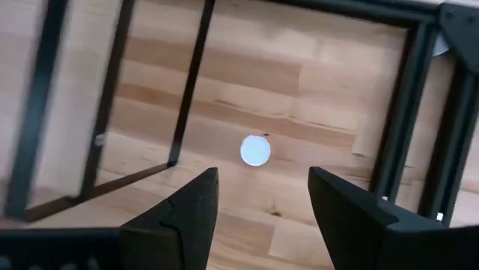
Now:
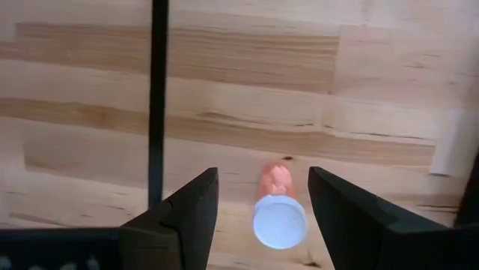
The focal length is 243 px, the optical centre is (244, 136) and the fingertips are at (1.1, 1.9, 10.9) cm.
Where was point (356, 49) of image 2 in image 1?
[310, 73]
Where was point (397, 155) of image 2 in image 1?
[333, 139]
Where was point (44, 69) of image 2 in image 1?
[123, 62]
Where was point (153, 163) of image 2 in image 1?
[178, 130]
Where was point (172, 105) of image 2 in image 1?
[198, 93]
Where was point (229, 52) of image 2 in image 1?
[237, 65]
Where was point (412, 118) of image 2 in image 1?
[341, 117]
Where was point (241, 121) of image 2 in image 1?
[239, 108]
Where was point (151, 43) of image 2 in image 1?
[192, 55]
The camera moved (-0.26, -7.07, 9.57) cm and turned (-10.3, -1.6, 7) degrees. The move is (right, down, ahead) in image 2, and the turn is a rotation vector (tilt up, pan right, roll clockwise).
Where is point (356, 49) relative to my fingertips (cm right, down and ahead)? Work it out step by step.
In image 1: (310, 73)
Lens distortion: small
Corrected for the turn = (310, 73) rotated by (10.3, 1.6, -7) degrees = (311, 14)
Disparity in x = 311 - 356 = -45 px
Pixels from centre = 311 - 244 = 67 px
Depth = (focal length · move right - pixels from centre · move ahead) / disparity = (243 · (-0.26) - 67 · 9.57) / (-45) = (-63.18 - 641.19) / (-45) = -704.37 / (-45) = 15.7 cm
Right of the camera = (x - centre x) · depth / focal length = (356 - 244) · 15.7 / 243 = 7.2 cm
Down from the camera = (y - centre y) · depth / focal length = (49 - 136) · 15.7 / 243 = -5.6 cm
From the fingertips = (right, down, depth) - fingertips = (7.2, -5.6, 15.7) - (1.1, 1.9, 10.9) = (6.1, -7.5, 4.8) cm
Would closing now pinch that exact spot? no
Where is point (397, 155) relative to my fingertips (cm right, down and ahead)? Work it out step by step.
In image 1: (333, 139)
Lens distortion: small
Corrected for the turn = (333, 139) rotated by (10.3, 1.6, -7) degrees = (339, 83)
Disparity in y = 83 - 155 = -72 px
Pixels from centre = 83 - 136 = -53 px
Depth = (focal length · move down - pixels from centre · move ahead) / disparity = (243 · (-7.07) - (-53) · 9.57) / (-72) = (-1718.01 - (-507.21)) / (-72) = -1210.8 / (-72) = 16.8 cm
Right of the camera = (x - centre x) · depth / focal length = (397 - 244) · 16.8 / 243 = 10.6 cm
Down from the camera = (y - centre y) · depth / focal length = (155 - 136) · 16.8 / 243 = 1.3 cm
From the fingertips = (right, down, depth) - fingertips = (10.6, 1.3, 16.8) - (1.1, 1.9, 10.9) = (9.5, -0.6, 5.9) cm
Would closing now pinch that exact spot? no
